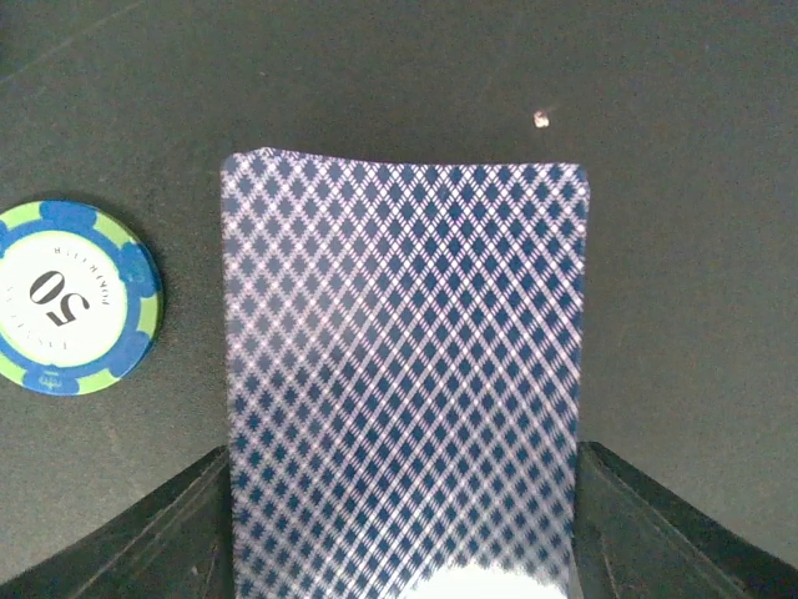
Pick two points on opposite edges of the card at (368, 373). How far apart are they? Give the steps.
Physical span ≈ 6.4 cm
Edge pixels: (228, 373), (579, 373)
Span in pixels = 579 - 228 = 351 px
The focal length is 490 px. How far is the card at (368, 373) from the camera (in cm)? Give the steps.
Distance from the camera = focal length * physical span / span in pixels = 490 * 6.4 / 351 = 8.9 cm
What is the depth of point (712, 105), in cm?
9.9
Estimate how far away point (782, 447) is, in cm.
10.8
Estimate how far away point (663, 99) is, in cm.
9.9
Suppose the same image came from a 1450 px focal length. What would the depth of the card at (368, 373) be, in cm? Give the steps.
Distance from the camera = focal length * physical span / span in pixels = 1450 * 6.4 / 351 = 26.4 cm
